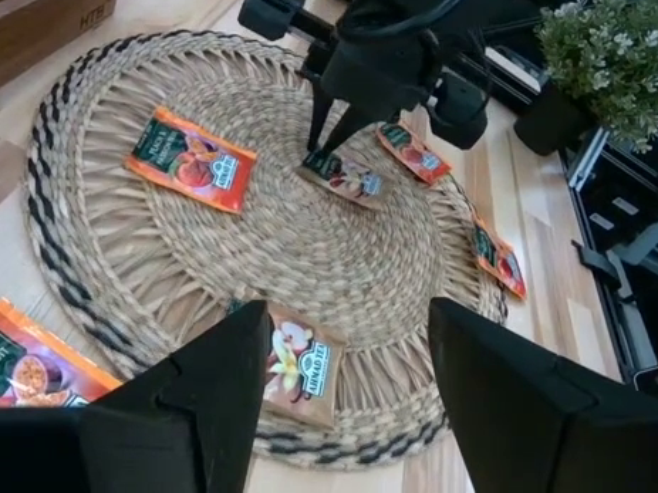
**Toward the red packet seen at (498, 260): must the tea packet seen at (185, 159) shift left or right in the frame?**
right

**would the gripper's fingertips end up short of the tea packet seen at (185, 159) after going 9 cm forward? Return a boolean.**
True

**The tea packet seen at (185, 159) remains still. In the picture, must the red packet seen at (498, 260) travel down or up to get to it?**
up

